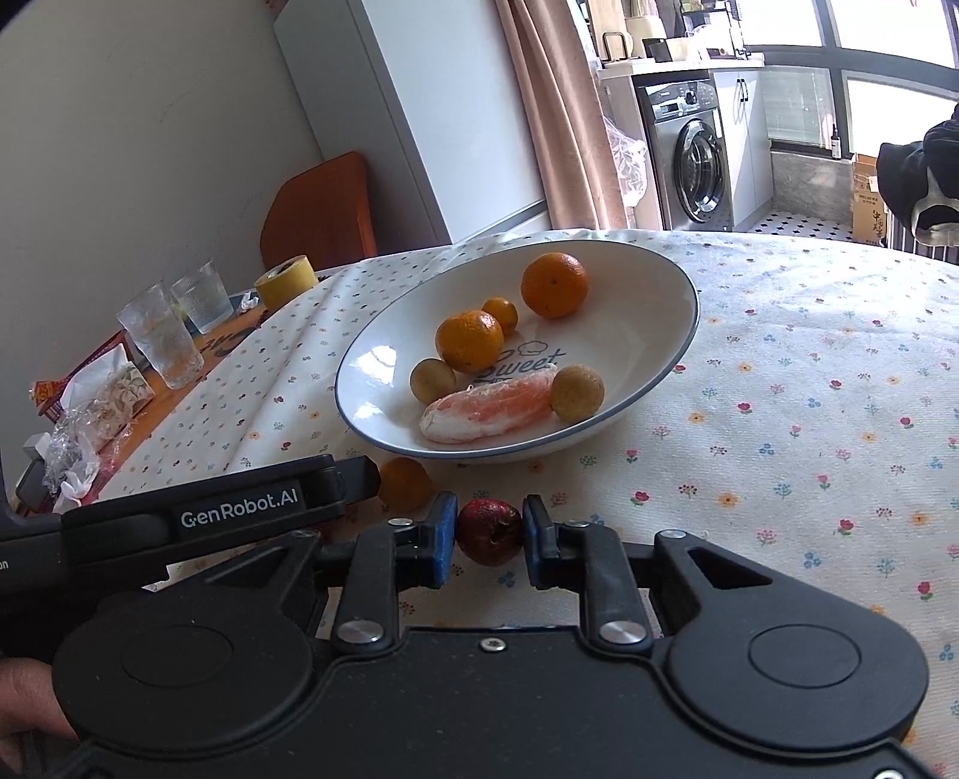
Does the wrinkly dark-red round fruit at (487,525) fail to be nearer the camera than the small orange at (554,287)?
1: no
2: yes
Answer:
1
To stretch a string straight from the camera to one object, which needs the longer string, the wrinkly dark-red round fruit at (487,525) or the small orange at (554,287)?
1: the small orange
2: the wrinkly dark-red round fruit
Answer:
1
